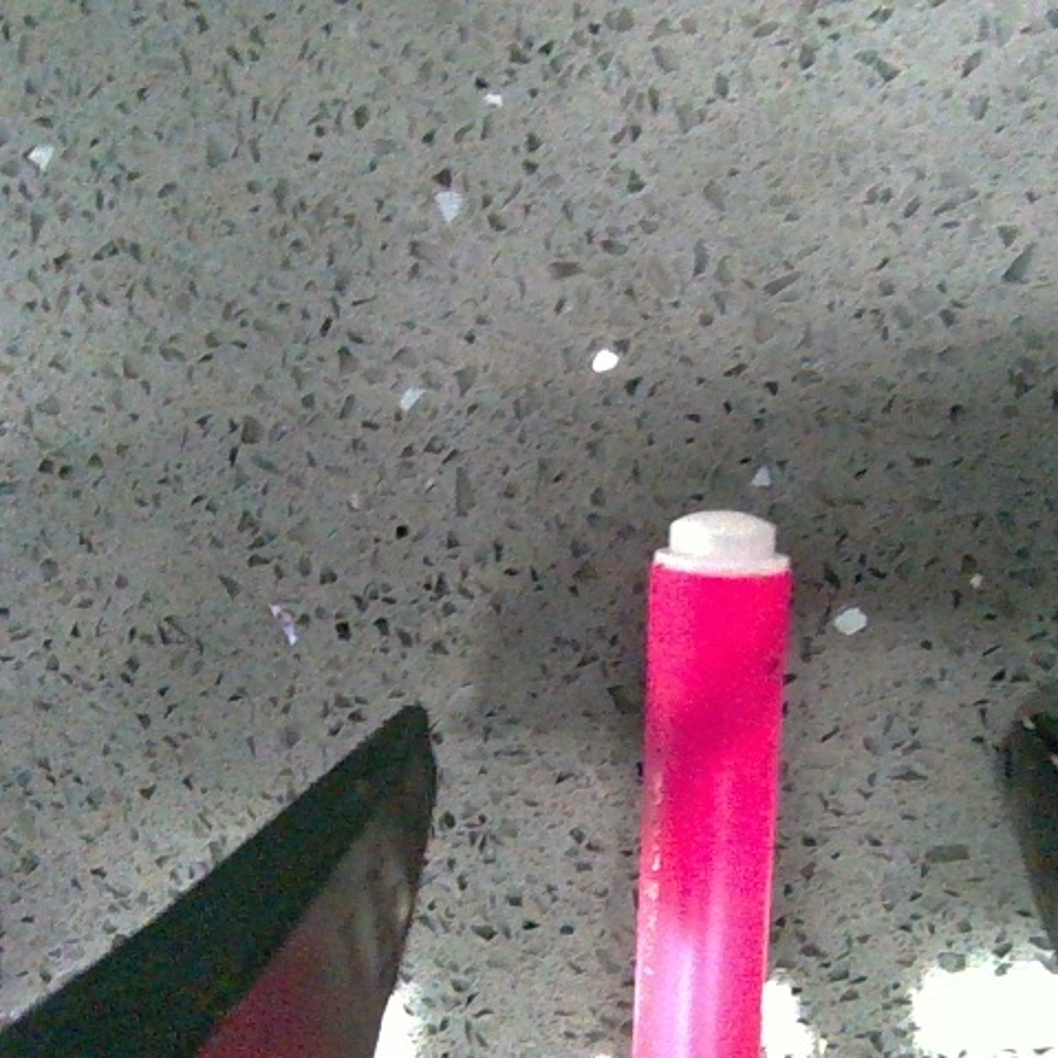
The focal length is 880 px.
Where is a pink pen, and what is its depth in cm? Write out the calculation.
Position in the image: (719, 583)
Edge pixels: (647, 783), (777, 787)
Apparent span = √((777 − 647)² + (787 − 783)²) = 130 px
Real span ≈ 1.4 cm
Depth = focal length × real span ÷ apparent span = 880 × 1.4 ÷ 130 = 9.5 cm
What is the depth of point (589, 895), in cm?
11.0
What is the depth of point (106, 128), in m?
0.111
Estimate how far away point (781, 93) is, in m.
0.098
